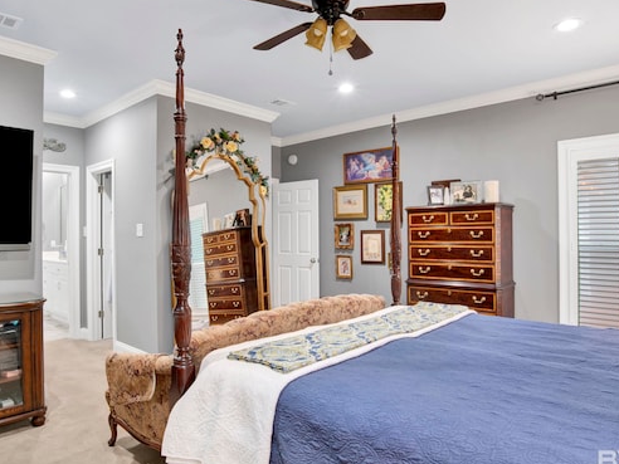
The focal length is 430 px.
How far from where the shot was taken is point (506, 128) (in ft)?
14.6

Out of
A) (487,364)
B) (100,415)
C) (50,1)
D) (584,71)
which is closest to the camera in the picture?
(487,364)

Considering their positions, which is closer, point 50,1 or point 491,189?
point 50,1

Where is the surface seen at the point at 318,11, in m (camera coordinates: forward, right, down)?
(2.35, 0.05, -1.20)

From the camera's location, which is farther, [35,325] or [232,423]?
[35,325]

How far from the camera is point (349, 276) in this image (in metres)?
5.58

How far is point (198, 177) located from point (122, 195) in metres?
0.83

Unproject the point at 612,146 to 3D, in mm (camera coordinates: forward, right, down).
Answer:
(3895, 2593, -736)

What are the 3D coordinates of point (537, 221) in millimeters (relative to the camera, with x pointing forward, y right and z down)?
(4248, 2162, -95)

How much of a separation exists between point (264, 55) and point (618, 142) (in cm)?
309

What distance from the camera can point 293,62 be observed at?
11.7 ft

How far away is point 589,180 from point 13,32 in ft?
15.6

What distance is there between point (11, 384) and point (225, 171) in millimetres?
2742

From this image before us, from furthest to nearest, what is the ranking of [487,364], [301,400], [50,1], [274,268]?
[274,268], [50,1], [487,364], [301,400]

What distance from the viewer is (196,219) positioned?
443 cm

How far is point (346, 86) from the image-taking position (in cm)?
416

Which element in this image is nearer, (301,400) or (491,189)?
(301,400)

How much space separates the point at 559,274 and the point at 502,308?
2.12 ft

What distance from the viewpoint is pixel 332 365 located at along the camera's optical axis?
69.0 inches

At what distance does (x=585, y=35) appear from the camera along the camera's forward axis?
325 cm

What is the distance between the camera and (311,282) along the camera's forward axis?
222 inches

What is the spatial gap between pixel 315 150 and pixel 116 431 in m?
4.37

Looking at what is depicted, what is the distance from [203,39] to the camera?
309 centimetres
